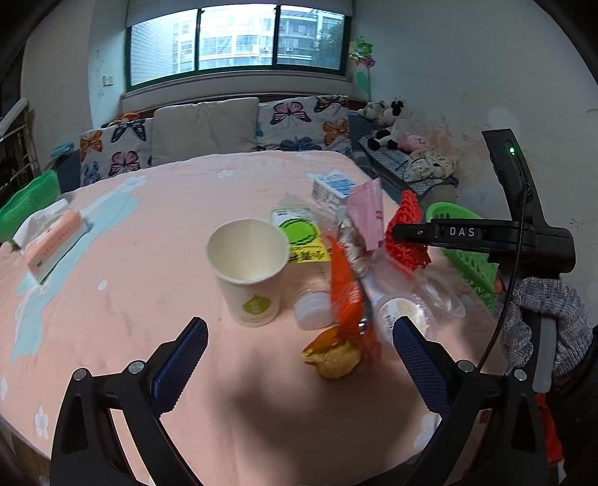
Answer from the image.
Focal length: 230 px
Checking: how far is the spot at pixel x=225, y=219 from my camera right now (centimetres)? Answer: 34.2
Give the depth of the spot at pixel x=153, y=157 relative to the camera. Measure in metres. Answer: 0.967
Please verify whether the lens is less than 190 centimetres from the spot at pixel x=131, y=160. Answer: yes
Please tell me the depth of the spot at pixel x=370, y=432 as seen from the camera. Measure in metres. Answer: 0.139
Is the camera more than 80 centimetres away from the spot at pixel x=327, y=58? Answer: yes
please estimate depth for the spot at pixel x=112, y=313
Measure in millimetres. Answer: 198
